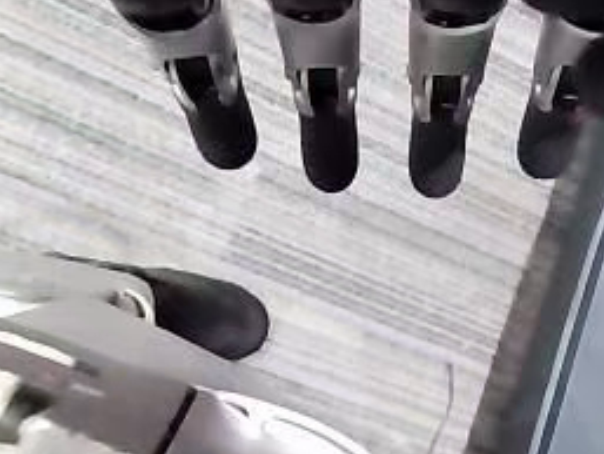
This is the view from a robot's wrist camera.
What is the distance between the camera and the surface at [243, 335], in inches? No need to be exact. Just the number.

23

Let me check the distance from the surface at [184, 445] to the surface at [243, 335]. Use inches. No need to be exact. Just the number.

18

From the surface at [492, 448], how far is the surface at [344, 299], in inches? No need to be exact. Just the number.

8

